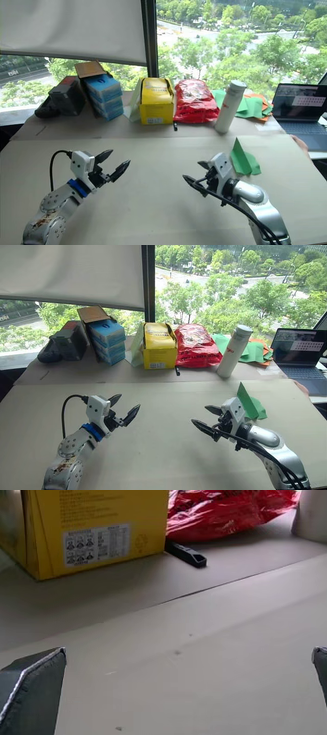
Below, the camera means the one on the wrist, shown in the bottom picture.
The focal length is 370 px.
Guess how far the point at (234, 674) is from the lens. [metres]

around 0.243 metres

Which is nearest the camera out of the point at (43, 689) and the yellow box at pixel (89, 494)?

the point at (43, 689)

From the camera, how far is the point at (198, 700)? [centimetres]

around 22.0 centimetres

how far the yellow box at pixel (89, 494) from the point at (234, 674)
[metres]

around 0.197 metres

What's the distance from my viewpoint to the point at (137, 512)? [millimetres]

around 361 millimetres

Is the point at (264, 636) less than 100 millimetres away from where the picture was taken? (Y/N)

N

